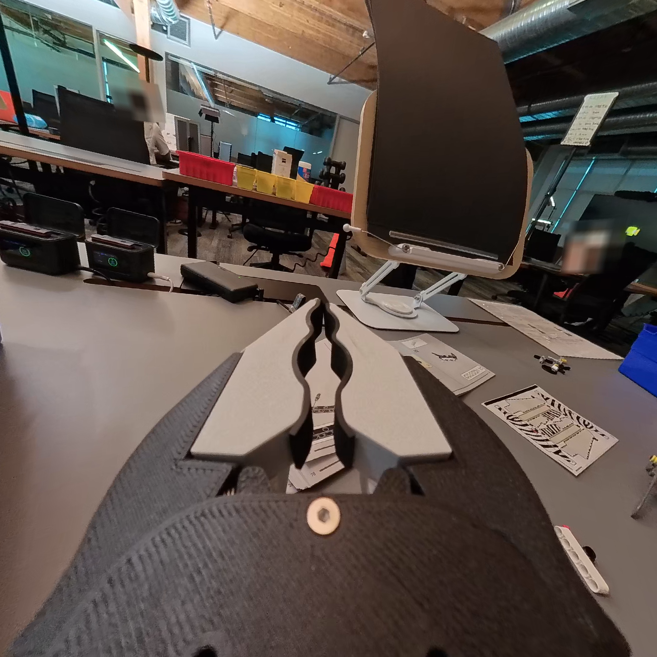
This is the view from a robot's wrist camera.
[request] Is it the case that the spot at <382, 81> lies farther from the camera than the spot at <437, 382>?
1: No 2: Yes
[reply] 2: Yes
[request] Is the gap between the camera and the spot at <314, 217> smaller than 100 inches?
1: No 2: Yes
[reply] 2: Yes
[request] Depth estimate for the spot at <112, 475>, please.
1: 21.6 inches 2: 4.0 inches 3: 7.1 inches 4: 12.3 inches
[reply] 3: 7.1 inches
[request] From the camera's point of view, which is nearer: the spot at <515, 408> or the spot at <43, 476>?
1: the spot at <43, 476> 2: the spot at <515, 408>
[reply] 1: the spot at <43, 476>
